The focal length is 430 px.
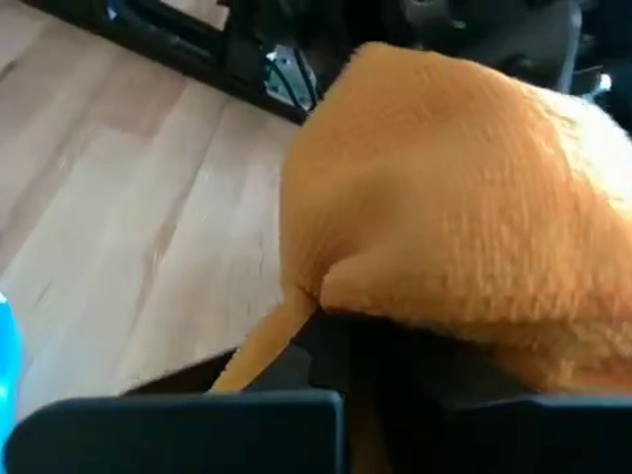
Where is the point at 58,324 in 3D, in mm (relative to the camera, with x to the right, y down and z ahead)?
(-160, 55, 271)

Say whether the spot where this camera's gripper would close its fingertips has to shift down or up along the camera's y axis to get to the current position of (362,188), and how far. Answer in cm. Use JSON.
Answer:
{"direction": "up", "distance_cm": 2.9}

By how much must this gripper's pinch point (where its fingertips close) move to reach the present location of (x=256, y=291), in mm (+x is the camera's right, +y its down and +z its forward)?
(-62, 24, 233)

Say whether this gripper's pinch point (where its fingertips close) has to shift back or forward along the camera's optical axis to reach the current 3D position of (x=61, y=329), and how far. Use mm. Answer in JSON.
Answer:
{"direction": "forward", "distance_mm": 161}

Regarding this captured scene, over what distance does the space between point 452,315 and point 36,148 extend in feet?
1.158

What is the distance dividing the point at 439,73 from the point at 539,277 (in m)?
0.048

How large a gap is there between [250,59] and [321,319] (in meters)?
0.413

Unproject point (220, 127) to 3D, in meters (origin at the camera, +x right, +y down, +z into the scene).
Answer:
(-0.092, -0.106, 0.418)

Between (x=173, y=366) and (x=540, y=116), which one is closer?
(x=540, y=116)

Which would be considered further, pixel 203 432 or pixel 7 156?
pixel 7 156

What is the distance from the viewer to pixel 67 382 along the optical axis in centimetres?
25.7

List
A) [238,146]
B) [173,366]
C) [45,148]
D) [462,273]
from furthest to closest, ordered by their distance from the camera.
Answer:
[238,146] > [45,148] > [173,366] > [462,273]

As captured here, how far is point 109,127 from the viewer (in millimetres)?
364

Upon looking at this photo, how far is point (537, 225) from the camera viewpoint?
76mm

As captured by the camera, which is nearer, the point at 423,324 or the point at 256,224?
the point at 423,324

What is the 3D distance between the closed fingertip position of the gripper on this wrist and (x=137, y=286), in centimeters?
24.1

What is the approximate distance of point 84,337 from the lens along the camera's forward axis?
10.75 inches

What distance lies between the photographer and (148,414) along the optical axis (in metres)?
0.035

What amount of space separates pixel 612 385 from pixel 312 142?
7.8 cm

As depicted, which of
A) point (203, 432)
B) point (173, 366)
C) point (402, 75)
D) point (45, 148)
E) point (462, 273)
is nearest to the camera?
point (203, 432)

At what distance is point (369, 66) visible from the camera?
0.099 meters

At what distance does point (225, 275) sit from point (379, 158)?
0.263 metres

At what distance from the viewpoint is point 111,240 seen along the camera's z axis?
0.313m

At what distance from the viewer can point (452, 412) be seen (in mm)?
52

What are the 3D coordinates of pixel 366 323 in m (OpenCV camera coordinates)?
(0.011, 0.018, 0.089)

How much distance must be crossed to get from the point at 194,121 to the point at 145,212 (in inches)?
4.51

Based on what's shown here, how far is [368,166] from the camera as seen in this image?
0.092 metres
